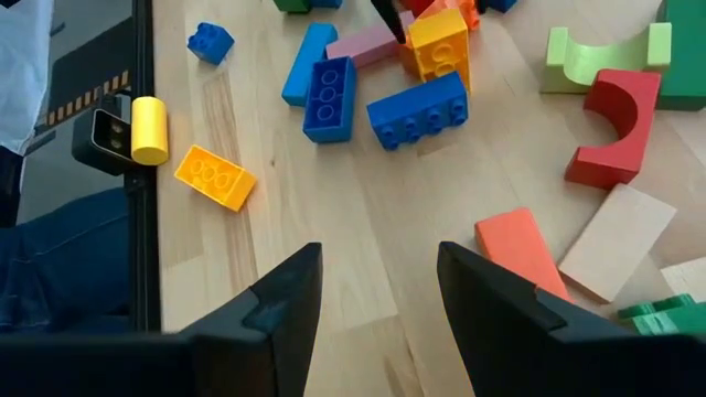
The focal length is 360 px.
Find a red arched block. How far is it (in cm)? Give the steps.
Location: (621, 98)
Opposite edges: (598, 187), (628, 71)
Span in the image = sqrt((628 - 598)^2 + (187 - 71)^2) = 120 px
Physical span ≈ 6.7 cm
Depth = focal length * physical span / span in the image = 360 * 6.7 / 120 = 20.1 cm
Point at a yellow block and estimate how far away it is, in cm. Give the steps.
Location: (150, 149)
Opposite edges: (150, 97), (150, 164)
Span in the image = 164 - 97 = 67 px
Physical span ≈ 6.5 cm
Depth = focal length * physical span / span in the image = 360 * 6.5 / 67 = 34.9 cm
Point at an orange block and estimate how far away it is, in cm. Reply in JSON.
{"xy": [509, 236], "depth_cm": 19.2}
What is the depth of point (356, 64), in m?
0.296
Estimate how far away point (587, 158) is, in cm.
19.2
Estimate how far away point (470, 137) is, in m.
0.249
